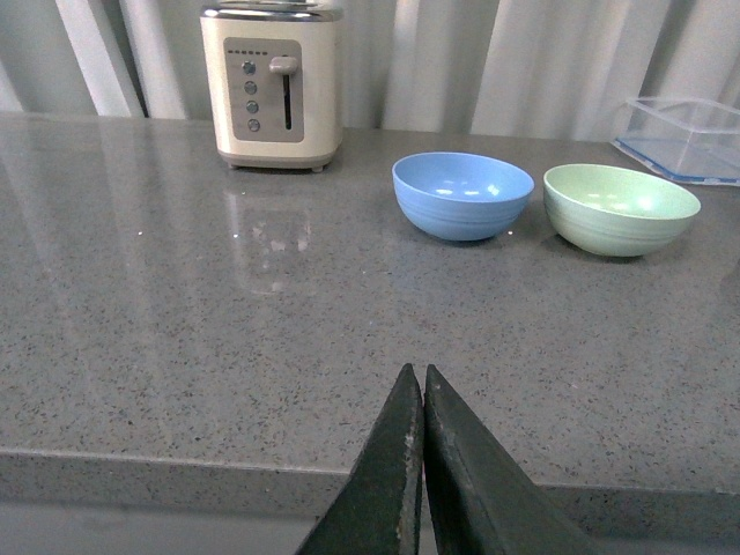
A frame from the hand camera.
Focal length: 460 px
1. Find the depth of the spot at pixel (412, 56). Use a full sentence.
In this image, the depth of the spot at pixel (412, 56) is roughly 0.725 m.
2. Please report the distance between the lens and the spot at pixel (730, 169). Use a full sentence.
The photo places the spot at pixel (730, 169) at a depth of 0.614 m.
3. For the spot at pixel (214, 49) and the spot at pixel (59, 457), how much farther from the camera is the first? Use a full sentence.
The spot at pixel (214, 49) is more remote from the camera than the spot at pixel (59, 457) by 0.271 m.
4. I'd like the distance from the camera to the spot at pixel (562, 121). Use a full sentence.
The estimated depth of the spot at pixel (562, 121) from the camera is 0.795 m.
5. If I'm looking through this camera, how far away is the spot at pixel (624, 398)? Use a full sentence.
The spot at pixel (624, 398) is at a depth of 0.274 m.
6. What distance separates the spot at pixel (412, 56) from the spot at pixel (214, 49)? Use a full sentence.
From the spot at pixel (412, 56) to the spot at pixel (214, 49) it is 0.344 m.
